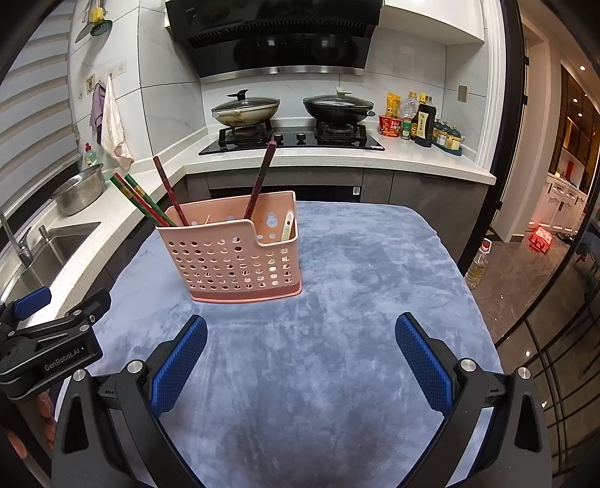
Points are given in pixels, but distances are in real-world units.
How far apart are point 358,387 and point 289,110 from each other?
4.309ft

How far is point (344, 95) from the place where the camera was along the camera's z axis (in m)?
0.828

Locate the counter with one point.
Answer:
(94, 240)

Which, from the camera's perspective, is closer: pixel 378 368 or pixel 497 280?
pixel 378 368

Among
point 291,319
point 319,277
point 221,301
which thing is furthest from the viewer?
point 319,277

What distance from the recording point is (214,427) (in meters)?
0.197

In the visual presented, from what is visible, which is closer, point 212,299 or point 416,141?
point 212,299

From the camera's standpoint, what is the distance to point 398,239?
447 millimetres

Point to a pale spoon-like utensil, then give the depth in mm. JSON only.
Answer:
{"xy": [287, 226], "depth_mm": 327}

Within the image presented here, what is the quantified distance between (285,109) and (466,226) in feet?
3.729

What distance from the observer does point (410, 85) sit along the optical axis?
38.22 inches

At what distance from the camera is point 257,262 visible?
302 millimetres

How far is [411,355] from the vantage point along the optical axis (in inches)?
3.36

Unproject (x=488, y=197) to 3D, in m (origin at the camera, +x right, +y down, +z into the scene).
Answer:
(0.876, -0.256, 0.805)

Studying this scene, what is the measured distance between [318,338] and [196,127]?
4.151 feet

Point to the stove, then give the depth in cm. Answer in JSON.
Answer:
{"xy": [293, 141], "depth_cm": 88.4}

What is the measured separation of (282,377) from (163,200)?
2.214 ft

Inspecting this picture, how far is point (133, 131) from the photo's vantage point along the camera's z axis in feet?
2.119

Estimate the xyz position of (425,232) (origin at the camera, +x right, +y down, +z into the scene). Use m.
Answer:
(0.279, -0.045, 0.472)

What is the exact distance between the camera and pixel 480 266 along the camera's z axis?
45.22 inches
